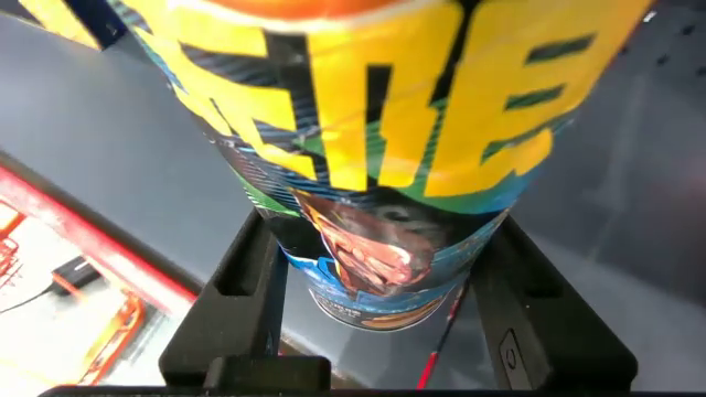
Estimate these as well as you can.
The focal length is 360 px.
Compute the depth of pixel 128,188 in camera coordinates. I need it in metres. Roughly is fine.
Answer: ~0.27 m
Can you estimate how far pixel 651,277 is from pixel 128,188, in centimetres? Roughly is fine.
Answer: ~36 cm
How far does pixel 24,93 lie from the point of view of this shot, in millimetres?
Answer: ~320 mm
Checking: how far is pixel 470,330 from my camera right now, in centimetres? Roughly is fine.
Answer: ~21 cm
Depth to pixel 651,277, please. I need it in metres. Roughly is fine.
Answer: ~0.22 m
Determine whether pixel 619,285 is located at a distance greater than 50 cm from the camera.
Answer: nope
